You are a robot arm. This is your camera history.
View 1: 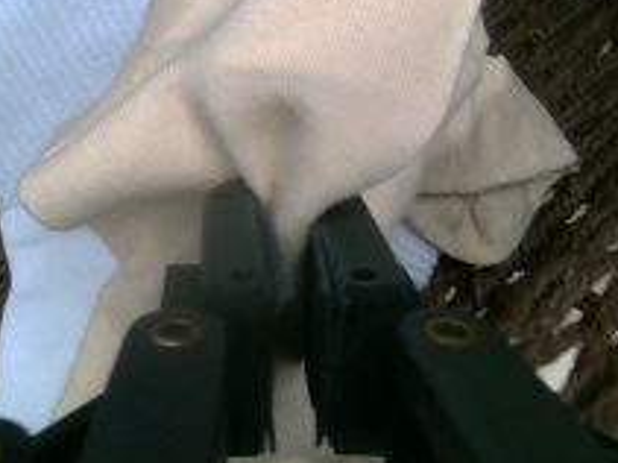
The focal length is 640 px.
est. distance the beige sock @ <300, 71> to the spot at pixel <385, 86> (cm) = 1.3
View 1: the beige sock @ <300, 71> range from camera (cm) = 9.6
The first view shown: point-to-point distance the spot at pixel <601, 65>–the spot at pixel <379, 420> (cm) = 20.0
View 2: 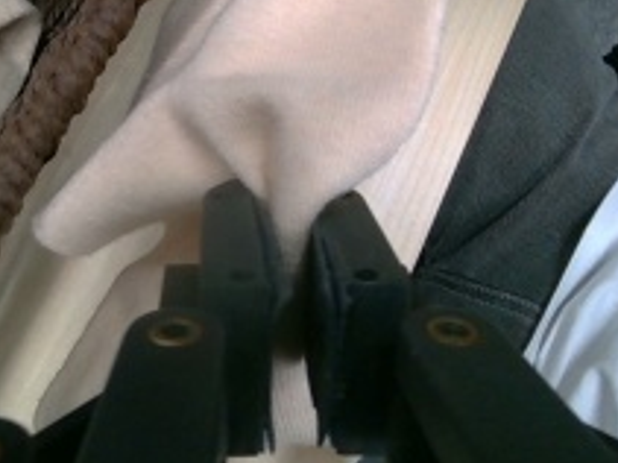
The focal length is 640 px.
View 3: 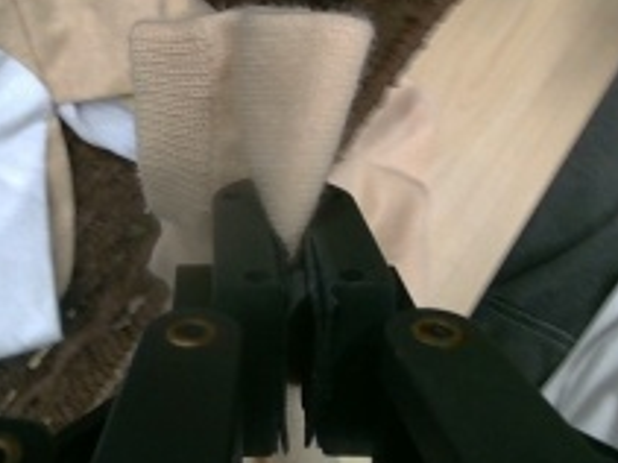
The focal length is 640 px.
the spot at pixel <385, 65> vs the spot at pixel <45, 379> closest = spot at pixel <385, 65>
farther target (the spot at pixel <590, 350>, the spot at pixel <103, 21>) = spot at pixel <590, 350>
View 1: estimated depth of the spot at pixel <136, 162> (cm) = 10.7
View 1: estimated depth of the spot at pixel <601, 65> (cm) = 24.0
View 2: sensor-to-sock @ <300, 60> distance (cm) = 9.3
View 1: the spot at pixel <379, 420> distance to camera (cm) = 8.5
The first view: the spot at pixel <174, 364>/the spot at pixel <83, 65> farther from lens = spot at pixel <83, 65>
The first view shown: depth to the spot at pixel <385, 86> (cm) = 9.9
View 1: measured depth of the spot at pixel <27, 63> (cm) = 15.0
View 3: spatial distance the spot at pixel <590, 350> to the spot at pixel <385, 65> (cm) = 33.2
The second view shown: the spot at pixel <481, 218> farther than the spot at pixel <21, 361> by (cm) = 20.0
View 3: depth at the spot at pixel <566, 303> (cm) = 48.1
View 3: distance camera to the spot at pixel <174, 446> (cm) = 5.6
